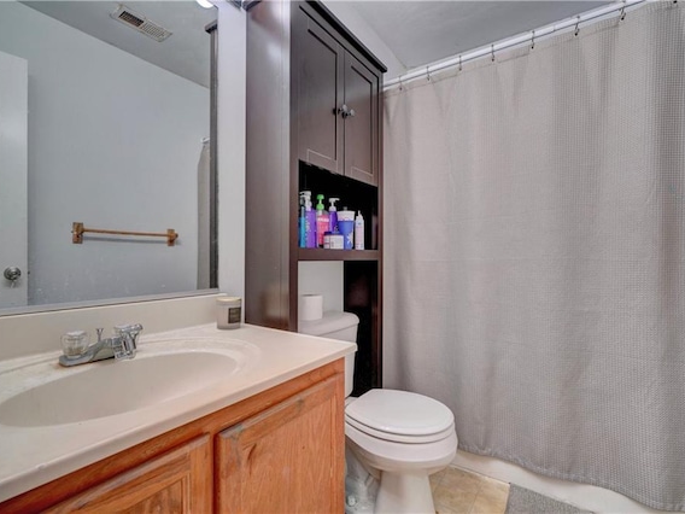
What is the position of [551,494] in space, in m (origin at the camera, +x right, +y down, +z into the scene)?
(0.87, 0.98, 1.37)

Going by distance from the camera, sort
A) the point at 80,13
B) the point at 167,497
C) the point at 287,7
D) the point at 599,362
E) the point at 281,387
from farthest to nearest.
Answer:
the point at 599,362
the point at 287,7
the point at 80,13
the point at 281,387
the point at 167,497

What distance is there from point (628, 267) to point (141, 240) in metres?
1.69

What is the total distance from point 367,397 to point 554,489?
33.6 inches

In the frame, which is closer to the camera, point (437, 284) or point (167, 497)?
point (167, 497)

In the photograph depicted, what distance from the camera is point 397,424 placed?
3.75ft

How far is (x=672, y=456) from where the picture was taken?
1161mm

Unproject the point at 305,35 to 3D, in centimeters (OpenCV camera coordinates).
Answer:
(-13, -78, 112)

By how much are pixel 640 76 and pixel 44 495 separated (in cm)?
190

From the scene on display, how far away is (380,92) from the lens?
1.60 m

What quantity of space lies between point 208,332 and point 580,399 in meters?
1.42

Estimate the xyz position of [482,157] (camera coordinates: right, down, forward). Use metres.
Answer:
(0.63, -0.45, 1.46)

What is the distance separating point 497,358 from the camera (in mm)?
1426

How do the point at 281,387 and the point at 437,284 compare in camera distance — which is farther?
the point at 437,284

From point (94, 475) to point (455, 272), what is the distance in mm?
1416

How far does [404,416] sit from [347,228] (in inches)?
30.7

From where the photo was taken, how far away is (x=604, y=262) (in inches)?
49.3

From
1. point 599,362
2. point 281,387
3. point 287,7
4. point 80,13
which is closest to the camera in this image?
point 281,387

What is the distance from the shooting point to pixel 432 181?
1564 mm

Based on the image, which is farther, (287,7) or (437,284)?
(437,284)

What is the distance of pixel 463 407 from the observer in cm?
149

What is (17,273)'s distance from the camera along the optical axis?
2.39 feet

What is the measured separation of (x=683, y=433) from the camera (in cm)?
115
